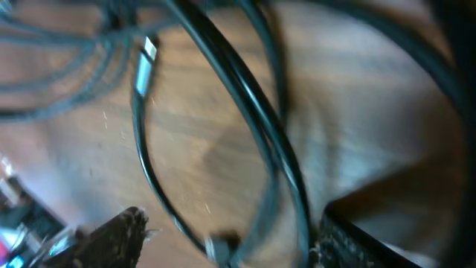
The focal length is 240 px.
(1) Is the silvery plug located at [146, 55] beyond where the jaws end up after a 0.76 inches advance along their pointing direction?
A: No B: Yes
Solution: B
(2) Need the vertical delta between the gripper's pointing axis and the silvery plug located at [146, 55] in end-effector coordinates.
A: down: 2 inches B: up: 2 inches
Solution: B
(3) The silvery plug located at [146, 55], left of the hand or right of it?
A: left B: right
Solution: A
